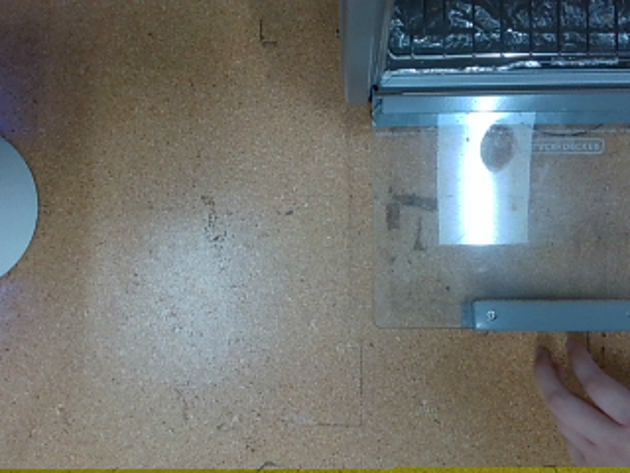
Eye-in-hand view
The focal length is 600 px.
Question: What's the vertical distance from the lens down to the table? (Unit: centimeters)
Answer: The camera is at 52 centimeters.

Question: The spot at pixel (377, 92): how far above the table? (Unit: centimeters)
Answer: It's 9 centimeters up.

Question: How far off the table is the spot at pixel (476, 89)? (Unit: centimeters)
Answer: Its height is 8 centimeters.

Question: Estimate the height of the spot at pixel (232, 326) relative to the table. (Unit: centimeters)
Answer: It's 0 centimeters up.

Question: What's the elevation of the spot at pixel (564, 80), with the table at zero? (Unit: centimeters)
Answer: It's 8 centimeters up.

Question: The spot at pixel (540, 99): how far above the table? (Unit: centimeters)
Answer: It's 7 centimeters up.

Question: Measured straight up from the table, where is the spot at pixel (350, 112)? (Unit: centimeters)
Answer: It's 0 centimeters up.

